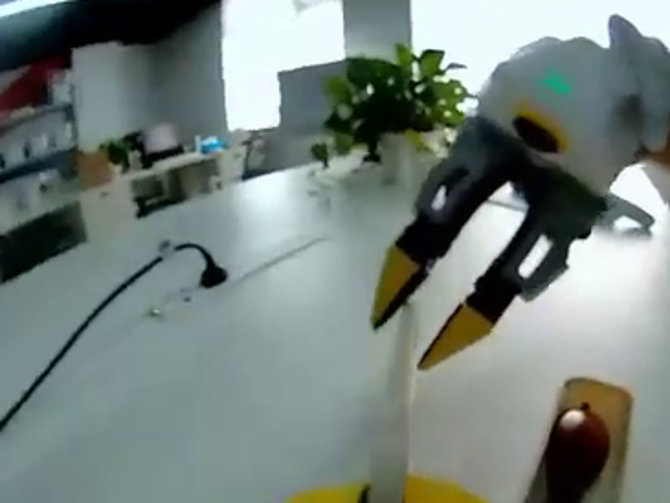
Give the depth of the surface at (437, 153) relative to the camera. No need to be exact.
It's 861mm away.
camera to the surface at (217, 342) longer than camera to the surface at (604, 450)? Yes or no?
yes
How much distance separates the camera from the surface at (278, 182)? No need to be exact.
Roughly 1121mm.
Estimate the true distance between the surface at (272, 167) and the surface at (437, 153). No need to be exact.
Roughly 2119mm in a straight line.
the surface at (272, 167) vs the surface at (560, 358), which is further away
The surface at (272, 167) is further away.
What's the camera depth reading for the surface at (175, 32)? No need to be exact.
About 4040mm from the camera.
